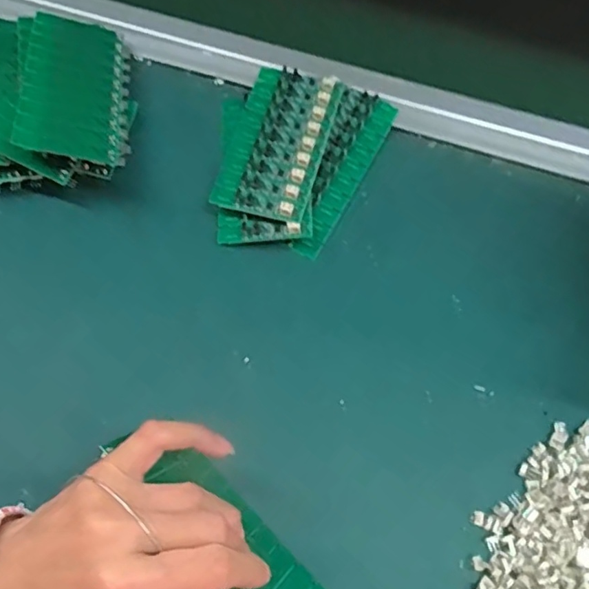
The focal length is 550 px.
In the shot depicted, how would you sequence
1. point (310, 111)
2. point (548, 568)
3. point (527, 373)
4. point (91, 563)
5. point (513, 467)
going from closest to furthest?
1. point (91, 563)
2. point (548, 568)
3. point (513, 467)
4. point (527, 373)
5. point (310, 111)

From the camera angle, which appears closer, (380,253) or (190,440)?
(190,440)

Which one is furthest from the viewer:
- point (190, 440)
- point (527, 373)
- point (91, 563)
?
point (527, 373)

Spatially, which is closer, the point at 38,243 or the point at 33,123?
the point at 33,123

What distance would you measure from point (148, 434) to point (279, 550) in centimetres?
10.9

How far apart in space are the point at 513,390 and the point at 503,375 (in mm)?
11

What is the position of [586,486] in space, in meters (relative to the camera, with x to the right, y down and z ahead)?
(0.166, 0.112, 0.323)

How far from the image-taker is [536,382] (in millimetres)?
362

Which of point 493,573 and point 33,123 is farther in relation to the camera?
point 33,123

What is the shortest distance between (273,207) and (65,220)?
15.8 cm

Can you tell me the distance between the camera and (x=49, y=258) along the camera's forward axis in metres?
0.423

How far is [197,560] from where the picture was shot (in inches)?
8.22

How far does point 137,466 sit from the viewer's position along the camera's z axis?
0.774ft

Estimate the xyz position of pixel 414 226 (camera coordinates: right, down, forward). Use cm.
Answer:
(8.2, -4.5, 40.7)

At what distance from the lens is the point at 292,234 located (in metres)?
0.372

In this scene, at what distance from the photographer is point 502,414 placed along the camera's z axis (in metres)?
0.347

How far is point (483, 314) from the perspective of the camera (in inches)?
14.97

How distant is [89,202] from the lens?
1.309 ft

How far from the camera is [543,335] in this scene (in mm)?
379

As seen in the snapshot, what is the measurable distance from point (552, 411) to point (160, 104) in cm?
33.9

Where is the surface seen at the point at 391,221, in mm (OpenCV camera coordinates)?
(65, -48, 405)

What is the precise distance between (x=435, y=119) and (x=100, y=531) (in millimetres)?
368

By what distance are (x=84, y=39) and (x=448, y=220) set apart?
296 mm
